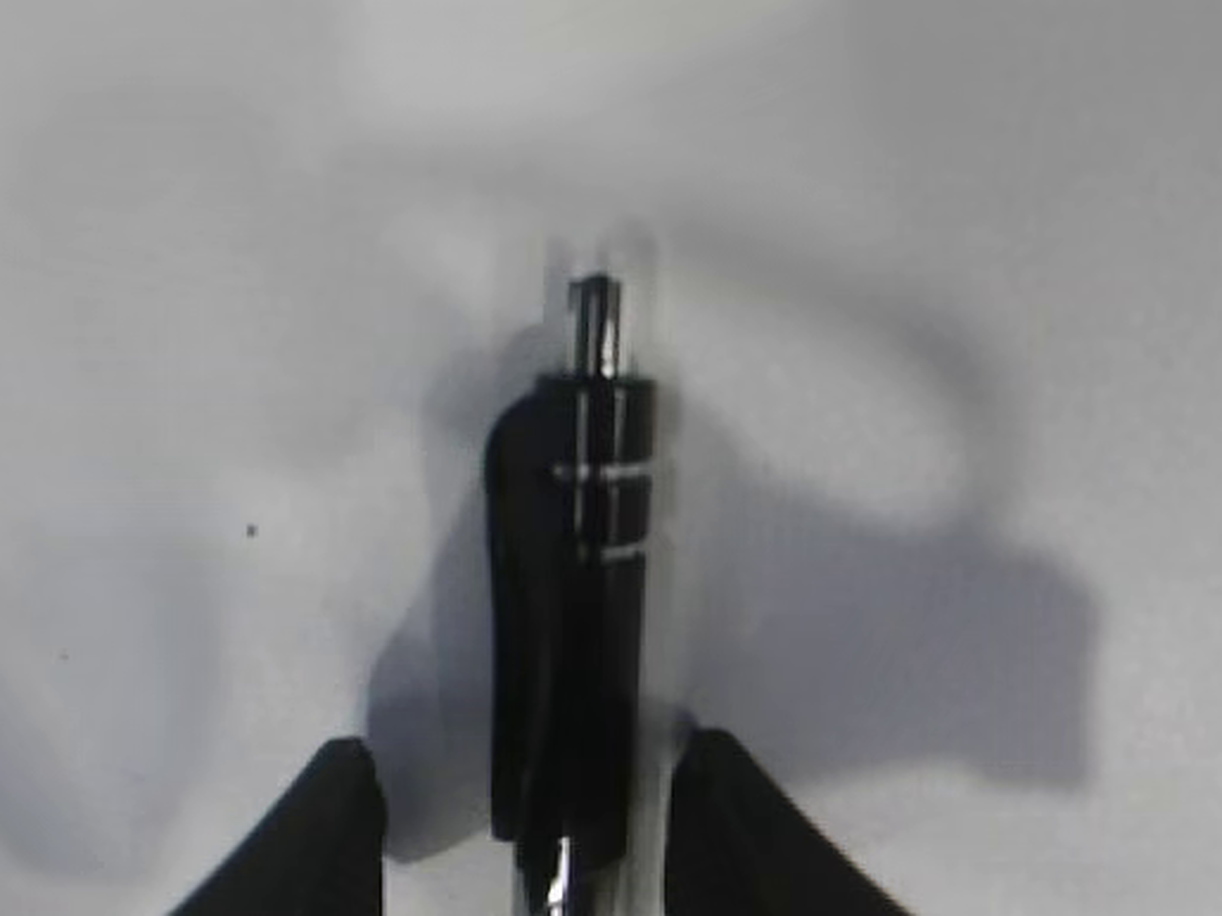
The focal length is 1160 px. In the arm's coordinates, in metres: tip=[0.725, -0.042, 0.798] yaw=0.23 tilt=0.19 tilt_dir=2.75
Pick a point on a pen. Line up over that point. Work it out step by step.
Pen: pixel (568, 452)
Where the gripper would land: (517, 767)
Gap right in the picture ≈ 0.005 m
Gap up in the picture ≈ 0.035 m
Picture right, in the arm's axes = (cos(yaw), sin(yaw)) = (cos(0.23), sin(0.23)) = (0.974, 0.228)
Picture up, in the arm's axes = (-sin(yaw), cos(yaw)) = (-0.228, 0.974)
Move = gap right * picture right + gap up * picture up = 0.005 * (0.974, 0.228) + 0.035 * (-0.228, 0.974) = (-0.003, 0.035) m
Goal = tip + move = (0.725, -0.042) + (-0.003, 0.035) = (0.722, -0.007) m
Distance to move = sqrt((-0.003)^2 + 0.035^2) = 0.035 m
Lined up before the move (within 0.02 m)? 0.035 >= 0.02, so no
